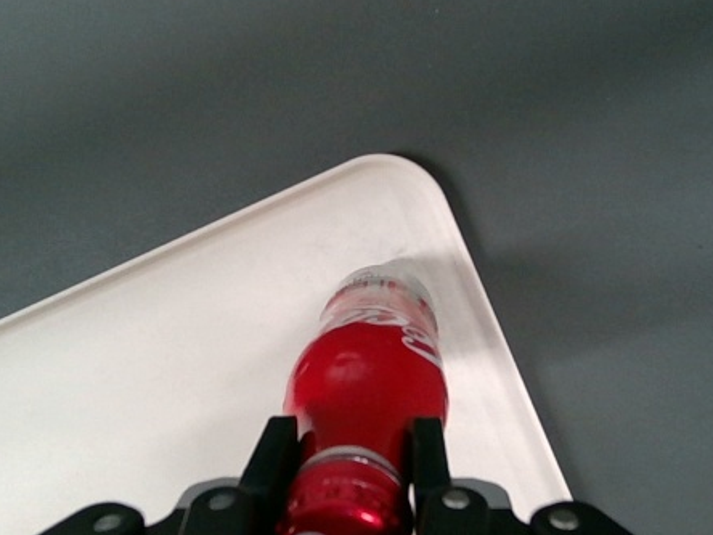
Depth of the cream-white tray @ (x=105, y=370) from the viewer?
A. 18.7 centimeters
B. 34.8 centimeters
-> B
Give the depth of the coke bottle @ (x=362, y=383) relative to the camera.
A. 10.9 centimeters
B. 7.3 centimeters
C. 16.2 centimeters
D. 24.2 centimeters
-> C
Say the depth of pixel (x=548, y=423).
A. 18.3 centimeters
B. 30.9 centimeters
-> B
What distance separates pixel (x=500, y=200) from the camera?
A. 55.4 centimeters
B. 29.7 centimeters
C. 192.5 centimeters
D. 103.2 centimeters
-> B
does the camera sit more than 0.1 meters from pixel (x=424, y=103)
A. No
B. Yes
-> B
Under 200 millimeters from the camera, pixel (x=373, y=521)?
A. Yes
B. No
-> A
